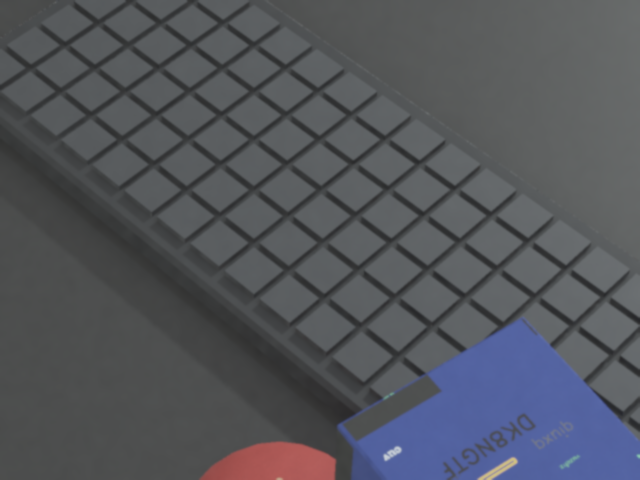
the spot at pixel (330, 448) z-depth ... 63 centimetres
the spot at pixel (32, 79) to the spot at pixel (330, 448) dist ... 21 centimetres
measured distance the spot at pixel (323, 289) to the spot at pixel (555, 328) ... 9 centimetres
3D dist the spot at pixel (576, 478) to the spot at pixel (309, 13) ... 38 centimetres
